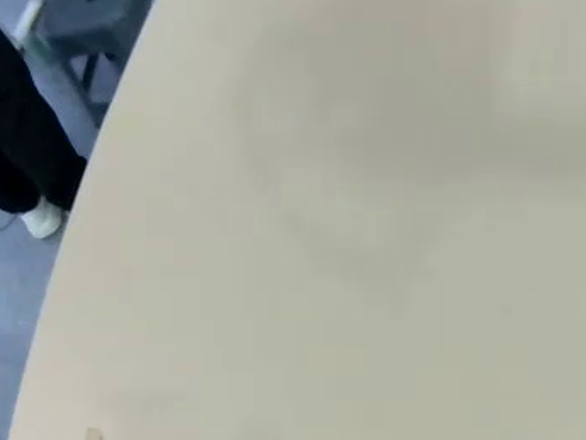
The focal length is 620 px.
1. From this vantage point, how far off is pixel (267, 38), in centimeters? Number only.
68.3
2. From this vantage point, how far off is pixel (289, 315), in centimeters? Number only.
54.8
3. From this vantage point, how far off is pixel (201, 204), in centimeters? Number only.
61.3
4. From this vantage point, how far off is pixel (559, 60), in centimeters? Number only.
59.5
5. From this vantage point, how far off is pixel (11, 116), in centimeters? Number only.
122.3
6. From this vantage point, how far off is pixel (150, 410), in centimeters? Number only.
54.0
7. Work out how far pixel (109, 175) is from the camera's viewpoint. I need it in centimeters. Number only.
65.6
